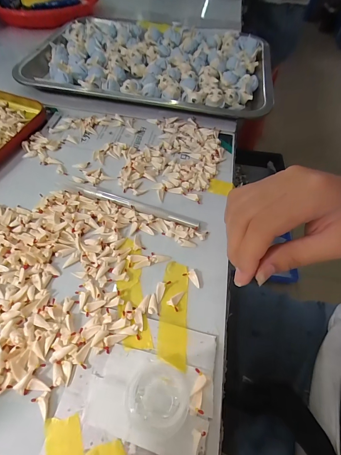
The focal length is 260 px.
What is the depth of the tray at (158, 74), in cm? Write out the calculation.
Endpoints: (14, 66), (274, 99)
Physical span ~ 41.0 cm
Apparent span = sqrt((274 - 14)**2 + (99 - 66)**2) = 262 px
Distance from the camera = focal length * physical span / apparent span = 260 * 41.0 / 262 = 40.7 cm
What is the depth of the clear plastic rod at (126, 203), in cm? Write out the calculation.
Endpoints: (64, 184), (200, 224)
Physical span ~ 13.5 cm
Apparent span = sqrt((200 - 64)**2 + (224 - 184)**2) = 142 px
Distance from the camera = focal length * physical span / apparent span = 260 * 13.5 / 142 = 24.7 cm
